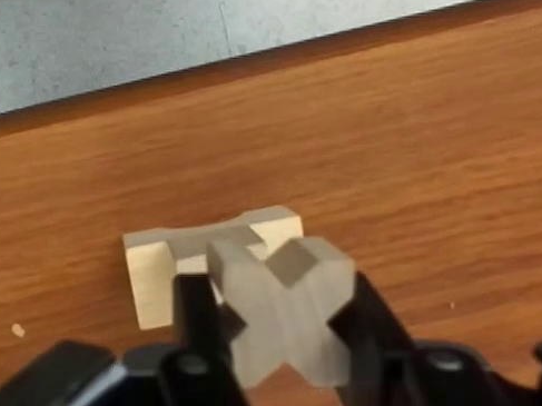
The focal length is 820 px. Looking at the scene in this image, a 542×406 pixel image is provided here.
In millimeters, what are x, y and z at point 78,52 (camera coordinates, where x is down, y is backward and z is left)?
(-187, -999, 239)

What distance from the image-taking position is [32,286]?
295mm

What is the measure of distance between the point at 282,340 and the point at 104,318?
0.500ft

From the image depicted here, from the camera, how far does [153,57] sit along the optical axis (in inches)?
40.05

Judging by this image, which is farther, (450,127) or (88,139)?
(450,127)

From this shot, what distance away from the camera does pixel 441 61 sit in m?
0.316

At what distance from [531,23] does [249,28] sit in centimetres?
74.0

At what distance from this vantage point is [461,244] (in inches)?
12.78

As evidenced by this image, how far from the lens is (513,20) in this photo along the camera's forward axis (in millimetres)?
321

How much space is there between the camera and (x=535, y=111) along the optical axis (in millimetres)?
325

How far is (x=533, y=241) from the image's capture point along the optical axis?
32.9cm

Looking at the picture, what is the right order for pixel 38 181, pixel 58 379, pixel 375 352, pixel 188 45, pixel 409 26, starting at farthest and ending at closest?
pixel 188 45 > pixel 409 26 > pixel 38 181 > pixel 375 352 > pixel 58 379

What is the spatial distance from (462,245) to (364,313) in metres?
0.177

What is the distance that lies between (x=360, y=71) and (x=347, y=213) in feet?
0.172

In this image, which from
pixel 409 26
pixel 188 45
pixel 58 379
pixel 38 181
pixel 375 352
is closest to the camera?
pixel 58 379

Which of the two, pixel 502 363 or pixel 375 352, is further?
pixel 502 363

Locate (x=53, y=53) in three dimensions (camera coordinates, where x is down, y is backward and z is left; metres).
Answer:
(-0.186, -0.994, 0.269)

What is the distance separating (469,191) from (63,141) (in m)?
0.153

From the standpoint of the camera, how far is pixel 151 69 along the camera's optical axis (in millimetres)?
1020

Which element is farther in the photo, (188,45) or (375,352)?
(188,45)

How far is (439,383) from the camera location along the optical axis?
128 mm

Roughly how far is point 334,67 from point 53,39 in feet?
2.481

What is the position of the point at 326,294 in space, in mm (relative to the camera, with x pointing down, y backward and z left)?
(18, -166, -11)
